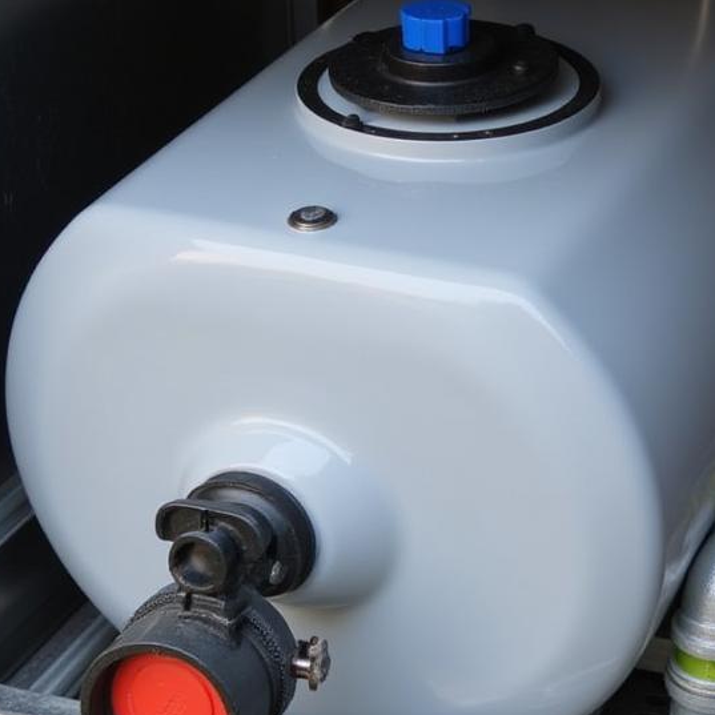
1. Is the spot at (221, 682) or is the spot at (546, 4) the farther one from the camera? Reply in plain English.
It would be the spot at (546, 4).
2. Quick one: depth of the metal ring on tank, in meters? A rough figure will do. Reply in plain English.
Around 1.9 m.
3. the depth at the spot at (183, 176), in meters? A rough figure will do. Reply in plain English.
About 1.9 m from the camera.
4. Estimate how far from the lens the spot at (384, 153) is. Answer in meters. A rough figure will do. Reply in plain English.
1.9 m from the camera.
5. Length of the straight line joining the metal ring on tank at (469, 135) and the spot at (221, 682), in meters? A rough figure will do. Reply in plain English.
Somewhere around 0.4 m.
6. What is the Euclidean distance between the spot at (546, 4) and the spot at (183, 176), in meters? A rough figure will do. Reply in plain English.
Straight line: 0.4 m.
